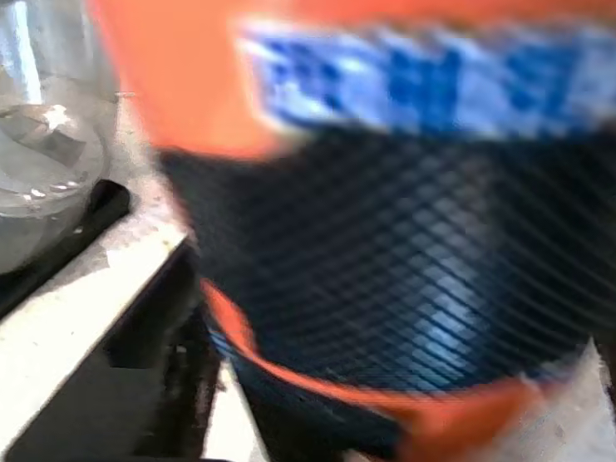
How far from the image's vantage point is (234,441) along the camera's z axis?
0.142m

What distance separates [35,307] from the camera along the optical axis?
0.171 metres

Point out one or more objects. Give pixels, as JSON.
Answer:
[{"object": "tilted soap bottle", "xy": [408, 98]}]

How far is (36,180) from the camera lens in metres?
0.179

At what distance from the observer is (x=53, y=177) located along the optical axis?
0.181 meters

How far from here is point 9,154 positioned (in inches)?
6.92

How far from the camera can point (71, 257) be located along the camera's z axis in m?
0.183
